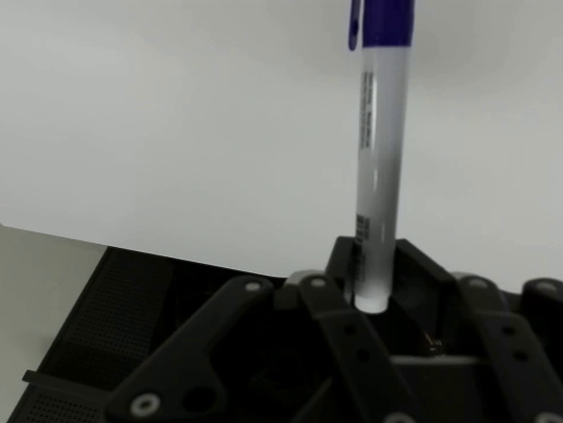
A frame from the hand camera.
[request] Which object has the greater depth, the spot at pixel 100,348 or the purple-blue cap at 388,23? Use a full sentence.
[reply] Of the pair the spot at pixel 100,348 and the purple-blue cap at 388,23, the one farther out is the spot at pixel 100,348.
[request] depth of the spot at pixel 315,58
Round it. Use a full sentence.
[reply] The spot at pixel 315,58 appears at a camera distance of 33 centimetres.
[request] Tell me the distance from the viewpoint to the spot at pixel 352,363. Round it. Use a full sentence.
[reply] From where the picture was taken, the spot at pixel 352,363 is about 9 centimetres away.
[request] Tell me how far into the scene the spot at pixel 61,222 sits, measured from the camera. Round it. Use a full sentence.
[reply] The spot at pixel 61,222 lies at roughly 66 centimetres from the camera.
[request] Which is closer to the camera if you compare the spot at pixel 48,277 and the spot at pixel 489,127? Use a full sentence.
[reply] Comparing the spot at pixel 48,277 and the spot at pixel 489,127, the smaller distance from the camera belongs to the spot at pixel 489,127.
